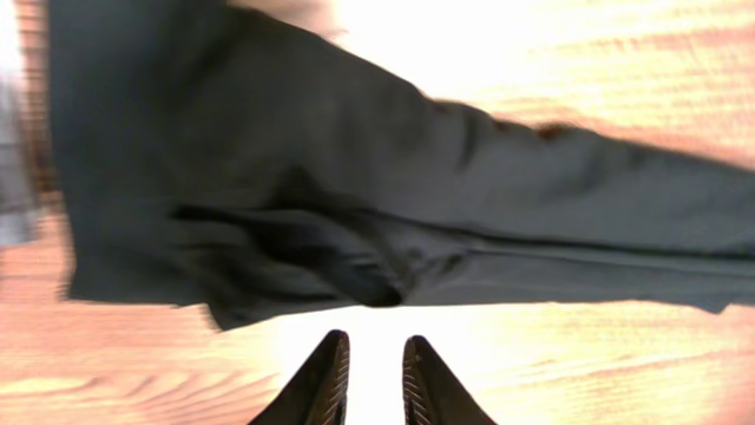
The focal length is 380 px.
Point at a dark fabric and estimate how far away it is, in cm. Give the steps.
Position in the image: (284, 189)
Opposite edges: (57, 164), (717, 164)
Size in pixels = 717 - 57 = 660 px
Real size ≈ 41.5 cm
Distance from the camera = focal length * real size / size in pixels = 380 * 41.5 / 660 = 23.9 cm
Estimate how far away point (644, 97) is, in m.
0.234
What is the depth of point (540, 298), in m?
0.293
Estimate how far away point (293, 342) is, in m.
0.287
